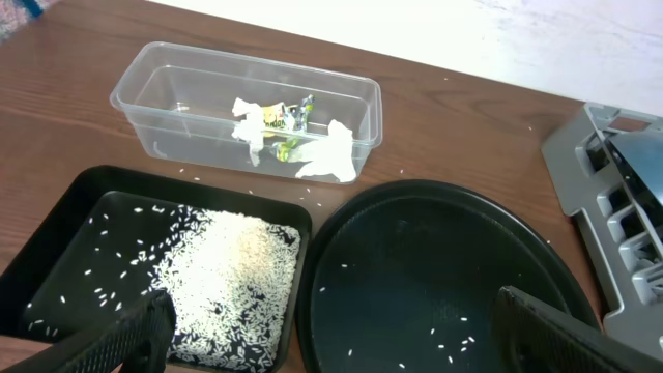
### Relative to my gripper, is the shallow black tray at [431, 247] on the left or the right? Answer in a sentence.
For the shallow black tray at [431, 247], it's right.

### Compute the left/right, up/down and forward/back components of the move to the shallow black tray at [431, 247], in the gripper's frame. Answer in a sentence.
The gripper should go 13.0 cm right, 19.3 cm down and 29.3 cm forward.

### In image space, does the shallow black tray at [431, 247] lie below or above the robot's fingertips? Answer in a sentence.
In the 2D image, the shallow black tray at [431, 247] is above the robot's fingertips.

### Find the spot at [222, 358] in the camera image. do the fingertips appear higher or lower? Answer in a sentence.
The fingertips are higher in the camera image.

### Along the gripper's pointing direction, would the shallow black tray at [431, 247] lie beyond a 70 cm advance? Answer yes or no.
No.

